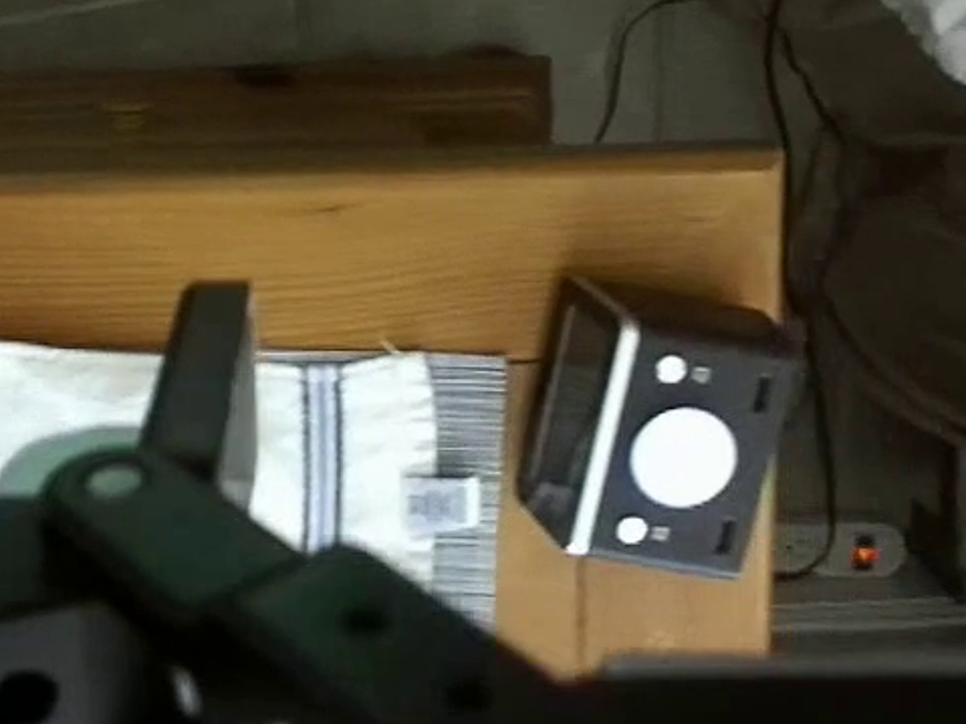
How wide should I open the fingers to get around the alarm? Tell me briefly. About 9.6 centimetres, judging by the image.
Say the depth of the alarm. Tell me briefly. Looks like 56.2 centimetres.
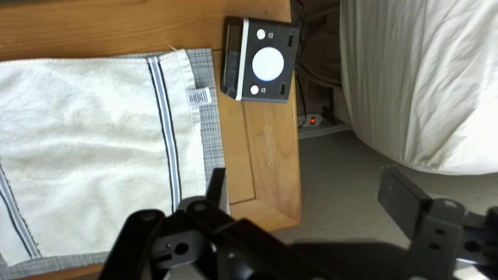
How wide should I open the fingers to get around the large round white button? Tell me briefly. About 3.9 centimetres, judging by the image.
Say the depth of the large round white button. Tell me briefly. Looks like 34.2 centimetres.
